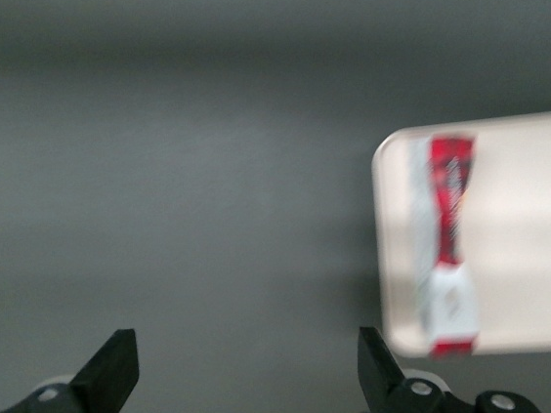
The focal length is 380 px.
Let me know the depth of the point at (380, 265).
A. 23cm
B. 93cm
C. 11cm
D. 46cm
D
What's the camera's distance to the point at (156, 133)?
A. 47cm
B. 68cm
A
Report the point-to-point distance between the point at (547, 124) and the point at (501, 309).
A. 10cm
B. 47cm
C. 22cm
C
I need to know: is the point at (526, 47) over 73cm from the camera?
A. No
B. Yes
A
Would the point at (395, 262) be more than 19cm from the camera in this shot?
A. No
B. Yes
B
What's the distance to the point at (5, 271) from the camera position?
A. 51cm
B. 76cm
A
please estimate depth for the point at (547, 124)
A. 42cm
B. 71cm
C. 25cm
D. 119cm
A
